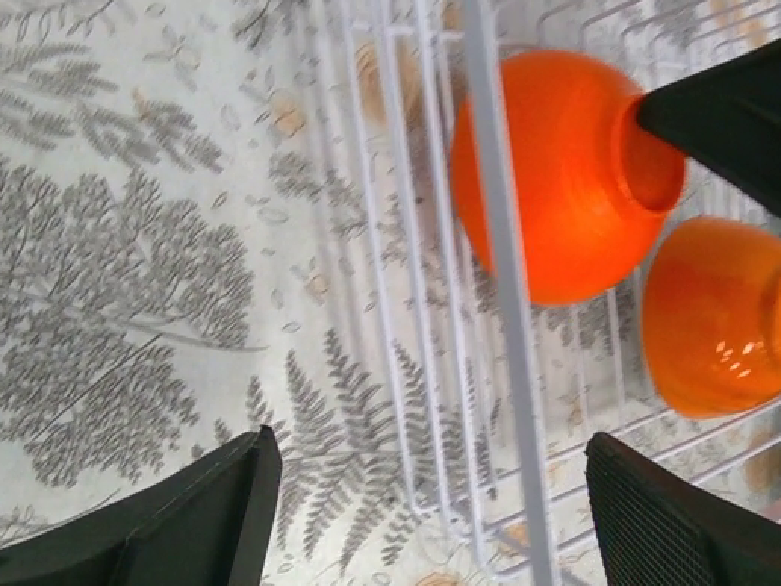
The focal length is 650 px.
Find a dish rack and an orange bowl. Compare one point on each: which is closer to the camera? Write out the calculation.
Dish rack: pixel (468, 20), depth ≈ 16.2 cm
Orange bowl: pixel (734, 297), depth ≈ 33.0 cm
Comparison: 16.2 < 33.0
Answer: dish rack
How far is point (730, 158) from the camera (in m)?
0.229
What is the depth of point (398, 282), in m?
0.286
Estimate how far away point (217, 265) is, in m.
0.240
